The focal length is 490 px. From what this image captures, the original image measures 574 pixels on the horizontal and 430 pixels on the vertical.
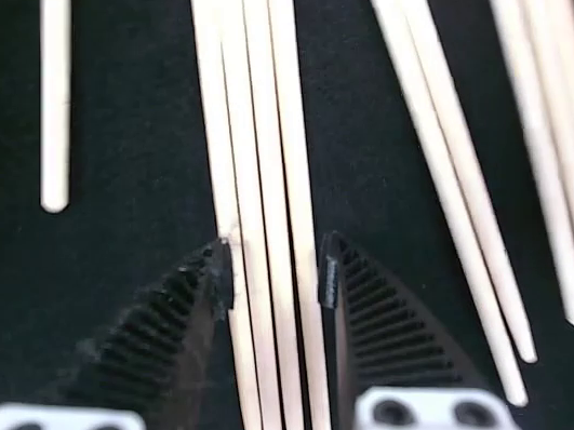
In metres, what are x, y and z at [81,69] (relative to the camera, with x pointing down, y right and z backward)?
(-0.034, -0.048, -0.112)

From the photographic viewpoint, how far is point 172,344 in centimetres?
9.5

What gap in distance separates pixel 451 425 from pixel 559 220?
0.284 feet

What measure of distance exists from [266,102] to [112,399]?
7.3 cm

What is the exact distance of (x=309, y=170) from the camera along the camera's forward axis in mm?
127

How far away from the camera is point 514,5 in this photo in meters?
0.118

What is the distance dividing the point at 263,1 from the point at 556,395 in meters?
0.152

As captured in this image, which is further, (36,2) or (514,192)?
(514,192)

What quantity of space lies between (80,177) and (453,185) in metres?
0.096

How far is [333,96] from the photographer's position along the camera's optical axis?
121 mm

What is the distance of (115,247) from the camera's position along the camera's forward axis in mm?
128

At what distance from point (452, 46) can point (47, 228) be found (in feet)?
0.365

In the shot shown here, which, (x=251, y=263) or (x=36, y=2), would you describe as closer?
(x=36, y=2)

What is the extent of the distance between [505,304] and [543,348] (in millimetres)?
24

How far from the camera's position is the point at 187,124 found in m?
0.120

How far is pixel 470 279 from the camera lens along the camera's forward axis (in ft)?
0.468

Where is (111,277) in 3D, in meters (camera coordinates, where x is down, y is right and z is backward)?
(0.017, -0.047, -0.131)

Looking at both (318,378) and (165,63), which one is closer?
(165,63)

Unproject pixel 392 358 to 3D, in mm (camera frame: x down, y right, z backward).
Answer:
(26, 19, -90)

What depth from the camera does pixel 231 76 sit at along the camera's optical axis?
0.117 metres

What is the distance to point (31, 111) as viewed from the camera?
114mm
